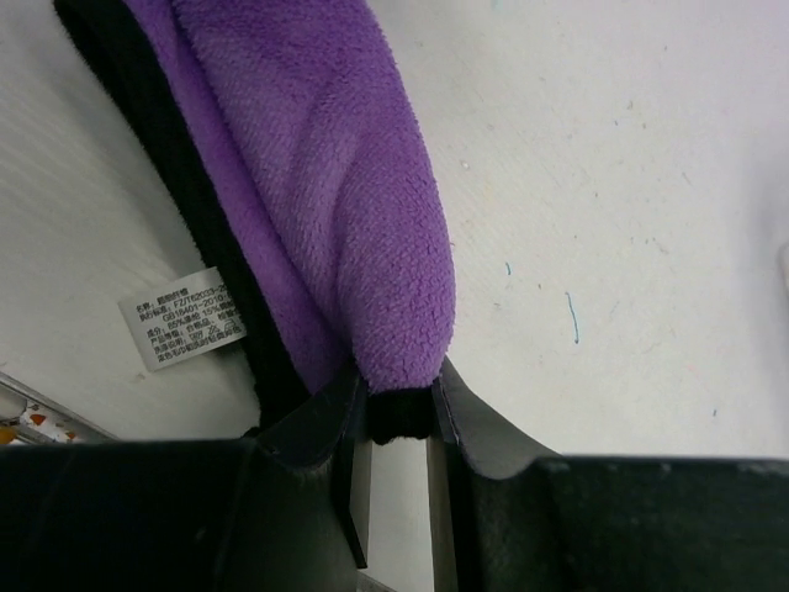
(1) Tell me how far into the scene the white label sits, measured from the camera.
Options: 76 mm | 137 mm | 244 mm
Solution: 137 mm
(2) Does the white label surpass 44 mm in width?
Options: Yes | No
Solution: No
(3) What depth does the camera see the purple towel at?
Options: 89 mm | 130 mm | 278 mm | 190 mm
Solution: 130 mm
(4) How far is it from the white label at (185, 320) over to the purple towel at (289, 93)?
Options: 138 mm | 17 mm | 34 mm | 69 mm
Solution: 69 mm
